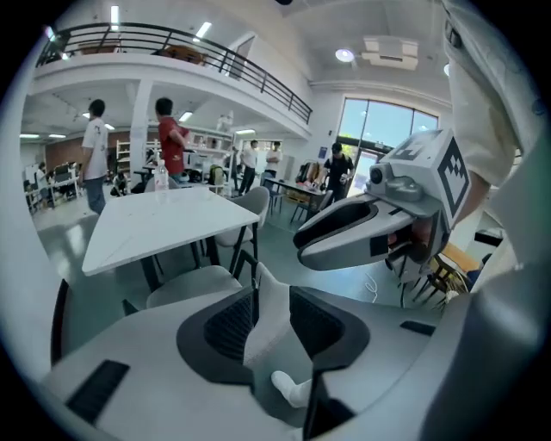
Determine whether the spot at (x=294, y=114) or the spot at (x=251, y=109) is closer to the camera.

The spot at (x=251, y=109).

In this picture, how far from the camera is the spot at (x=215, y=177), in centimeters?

232 centimetres.

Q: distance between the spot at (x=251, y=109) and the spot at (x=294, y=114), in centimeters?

180 centimetres.

